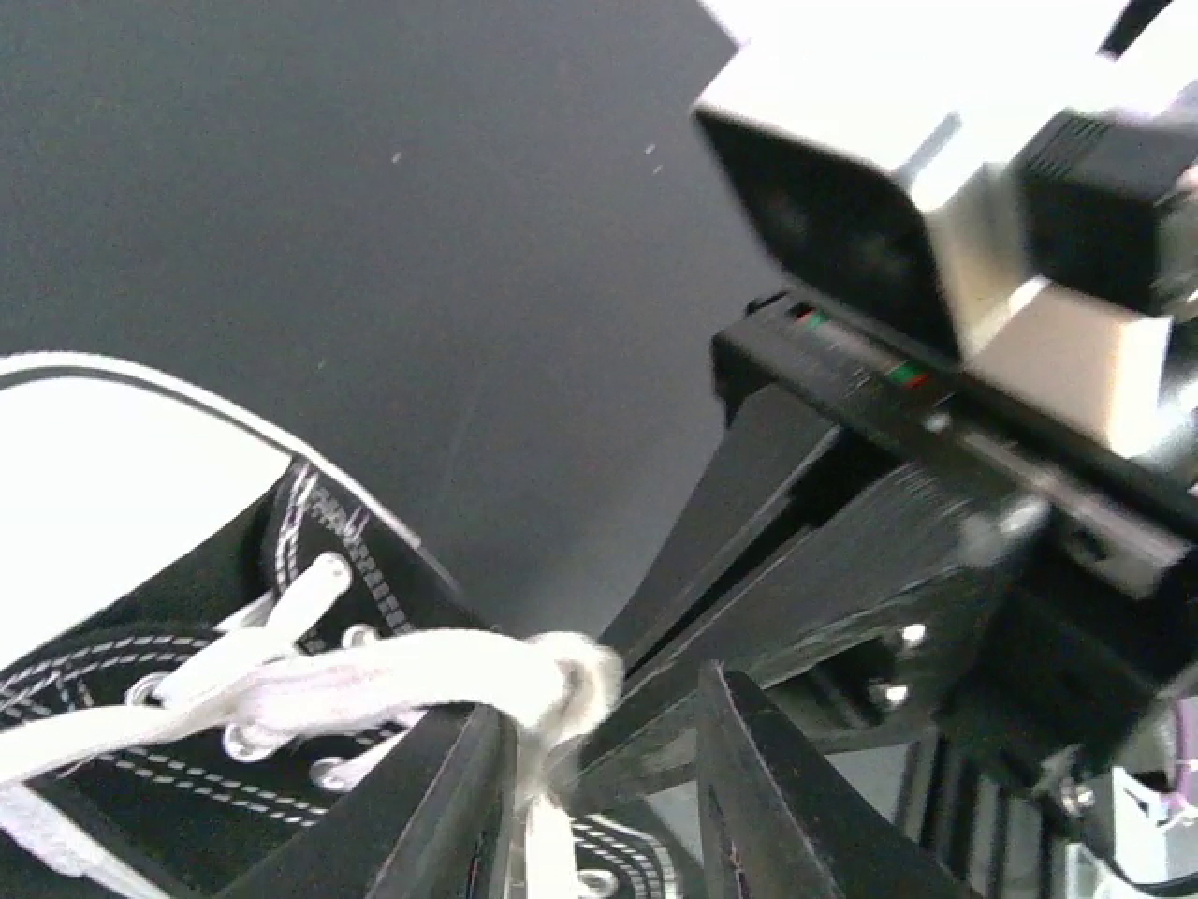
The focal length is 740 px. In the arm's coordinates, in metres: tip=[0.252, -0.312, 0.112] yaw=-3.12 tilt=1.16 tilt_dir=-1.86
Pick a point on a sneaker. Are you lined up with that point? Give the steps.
Sneaker: pixel (255, 688)
Going straight down, the gripper lands at: (522, 744)
Gap right in the picture ≈ -0.033 m
Gap up in the picture ≈ 0.015 m
Picture right, in the arm's axes = (cos(yaw), sin(yaw)) = (cos(-3.12), sin(-3.12)) = (-1.000, -0.022)
Picture up, in the arm's axes = (-sin(yaw), cos(yaw)) = (0.022, -1.000)
Move = gap right × picture right + gap up × picture up = -0.033 × (-1.000, -0.022) + 0.015 × (0.022, -1.000) = (0.033, -0.014) m
Goal = tip + move = (0.252, -0.312) + (0.033, -0.014) = (0.285, -0.326) m
Length of the move = √(0.033² + (-0.014)²) = 0.036 m
Lined up (within 0.02 m)? 0.036 ≥ 0.02, so no
